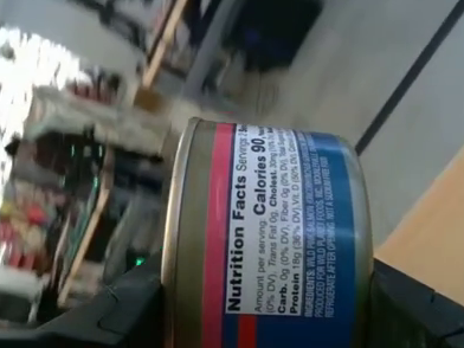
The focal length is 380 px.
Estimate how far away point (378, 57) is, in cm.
171.6
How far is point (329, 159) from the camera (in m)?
0.094
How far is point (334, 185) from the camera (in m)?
0.089
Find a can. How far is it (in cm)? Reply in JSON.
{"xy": [268, 258], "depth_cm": 8.1}
